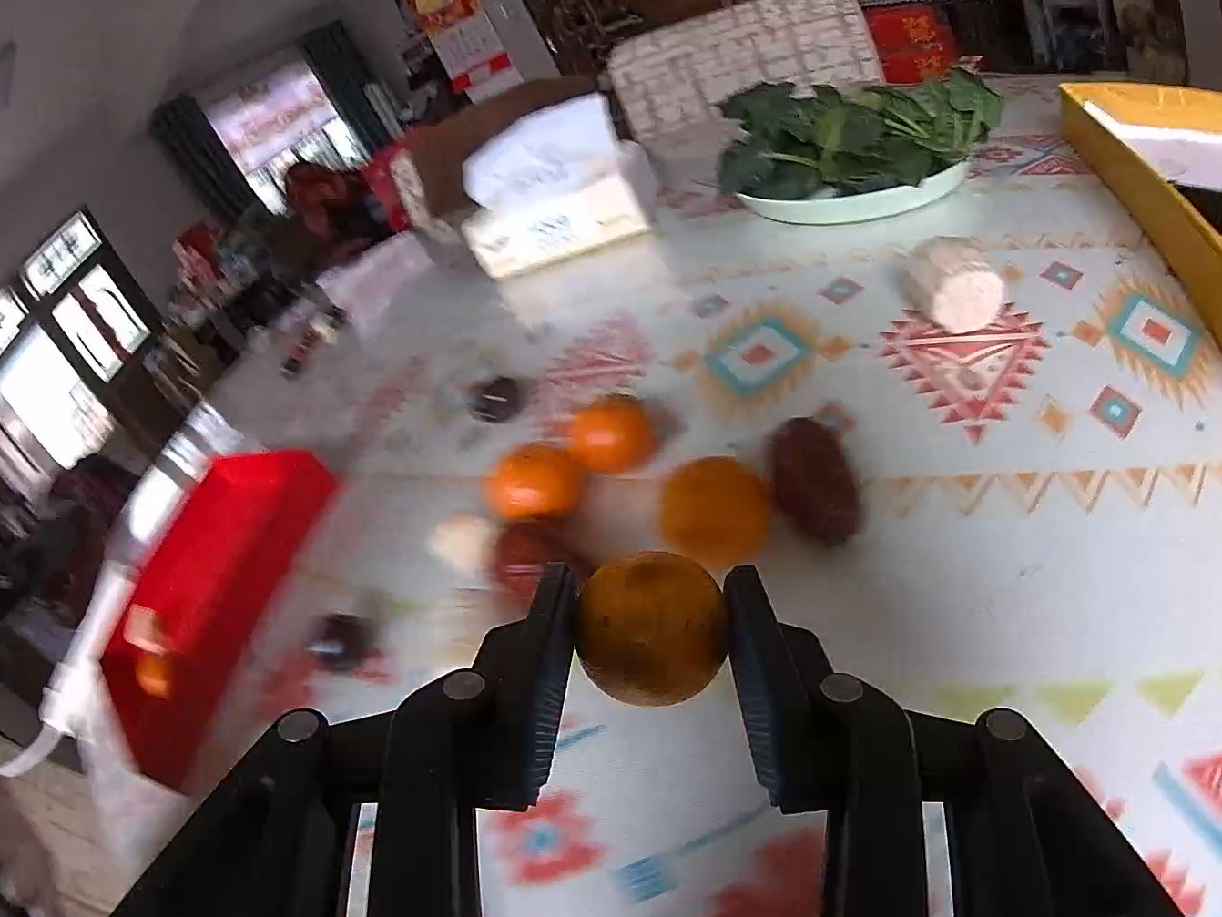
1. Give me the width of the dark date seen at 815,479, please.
~2.7 centimetres
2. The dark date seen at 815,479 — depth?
~16.1 centimetres
